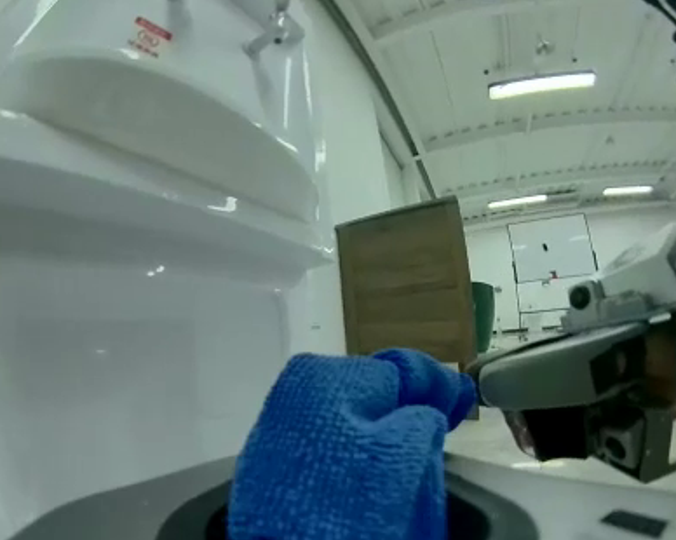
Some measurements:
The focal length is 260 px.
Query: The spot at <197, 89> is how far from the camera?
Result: 11.5cm.
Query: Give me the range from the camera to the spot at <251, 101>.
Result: 24.9cm.
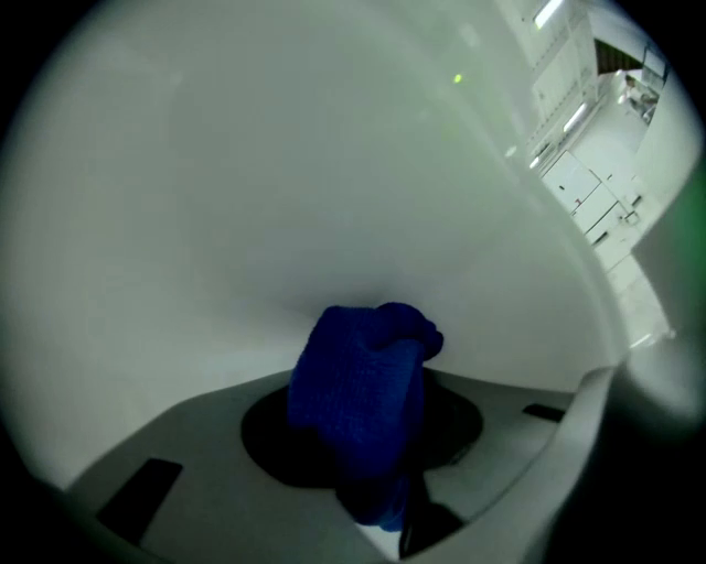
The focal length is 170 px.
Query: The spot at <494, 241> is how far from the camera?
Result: 8.6cm.
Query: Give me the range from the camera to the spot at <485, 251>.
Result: 8.9cm.
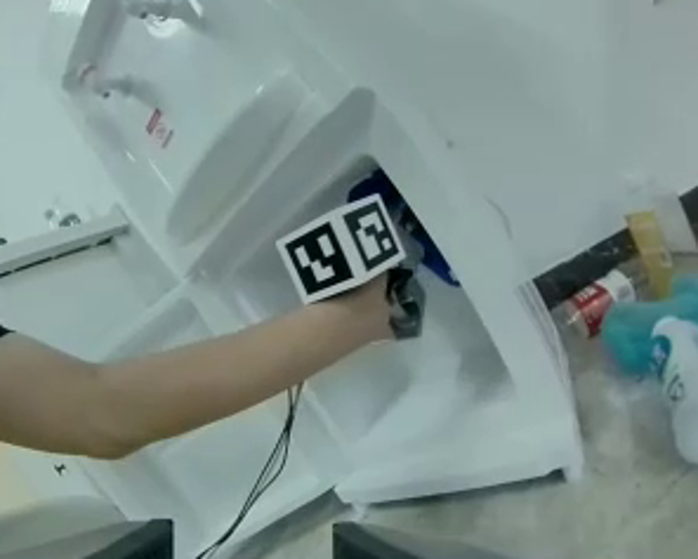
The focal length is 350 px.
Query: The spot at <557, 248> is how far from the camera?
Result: 56.0cm.
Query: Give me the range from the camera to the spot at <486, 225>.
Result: 31.9cm.
